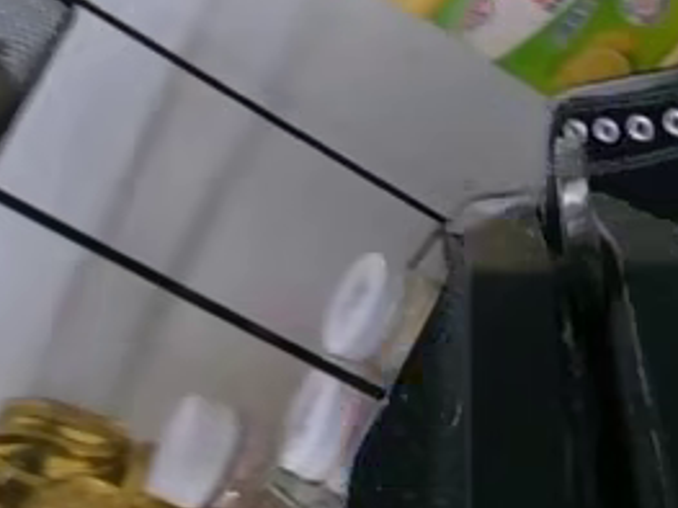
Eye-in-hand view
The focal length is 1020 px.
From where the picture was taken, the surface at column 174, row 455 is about 52.9 centimeters away.
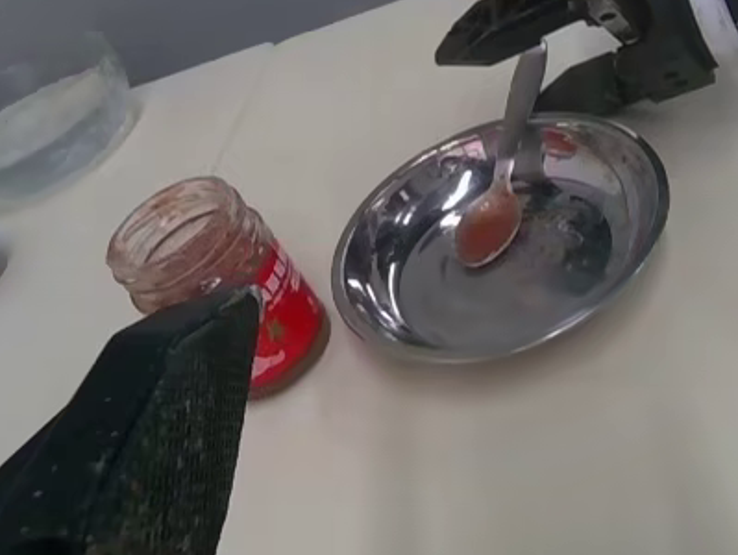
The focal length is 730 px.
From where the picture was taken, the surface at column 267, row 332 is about 28.9 centimeters away.
